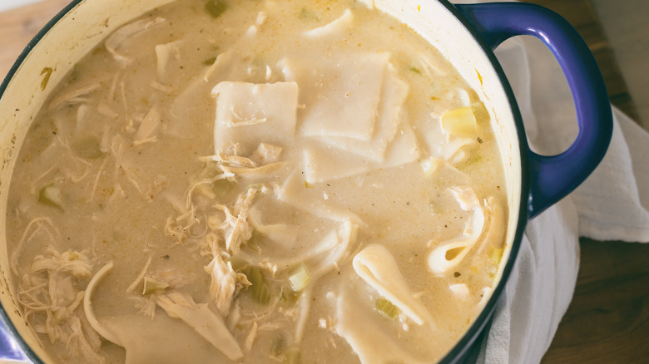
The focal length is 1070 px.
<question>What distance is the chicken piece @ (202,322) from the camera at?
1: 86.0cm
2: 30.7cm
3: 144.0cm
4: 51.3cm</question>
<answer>4</answer>
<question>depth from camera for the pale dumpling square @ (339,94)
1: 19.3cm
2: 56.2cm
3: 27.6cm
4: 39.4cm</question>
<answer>2</answer>
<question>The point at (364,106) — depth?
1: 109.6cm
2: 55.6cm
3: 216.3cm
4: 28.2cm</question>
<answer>2</answer>
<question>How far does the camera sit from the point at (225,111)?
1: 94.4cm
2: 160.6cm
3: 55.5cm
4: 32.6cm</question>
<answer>3</answer>
